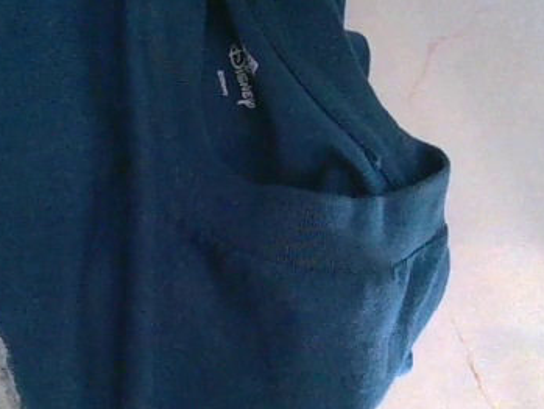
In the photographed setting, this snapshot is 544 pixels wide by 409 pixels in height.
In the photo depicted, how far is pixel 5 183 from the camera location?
16.4 centimetres

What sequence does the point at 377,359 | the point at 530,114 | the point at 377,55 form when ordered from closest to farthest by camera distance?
the point at 377,359 < the point at 377,55 < the point at 530,114

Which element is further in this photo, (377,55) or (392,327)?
(377,55)

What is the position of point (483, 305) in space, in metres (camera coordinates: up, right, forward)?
(-0.046, 0.094, 0.287)

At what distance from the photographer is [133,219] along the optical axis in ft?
0.58

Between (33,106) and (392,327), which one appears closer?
(33,106)

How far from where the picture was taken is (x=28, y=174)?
0.550 ft

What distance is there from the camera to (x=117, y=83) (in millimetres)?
182

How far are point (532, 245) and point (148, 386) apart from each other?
0.689ft

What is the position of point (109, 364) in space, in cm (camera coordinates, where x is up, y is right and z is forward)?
(-4.7, -4.8, 17.4)

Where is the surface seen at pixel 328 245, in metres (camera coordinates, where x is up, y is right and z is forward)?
(-0.013, 0.017, 0.191)

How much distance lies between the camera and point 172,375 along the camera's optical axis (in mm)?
182

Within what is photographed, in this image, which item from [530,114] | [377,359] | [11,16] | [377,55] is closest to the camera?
[11,16]

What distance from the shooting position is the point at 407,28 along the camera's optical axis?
27.5cm

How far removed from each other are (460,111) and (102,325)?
191 millimetres

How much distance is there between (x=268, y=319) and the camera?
0.19 m

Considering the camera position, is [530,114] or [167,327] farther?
[530,114]

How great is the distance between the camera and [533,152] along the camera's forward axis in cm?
31.6

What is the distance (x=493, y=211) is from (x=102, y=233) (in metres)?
0.19

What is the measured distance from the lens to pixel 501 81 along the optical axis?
307mm

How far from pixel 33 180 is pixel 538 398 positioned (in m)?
0.26

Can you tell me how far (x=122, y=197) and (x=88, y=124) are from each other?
0.93 inches

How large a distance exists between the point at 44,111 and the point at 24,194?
0.02 meters
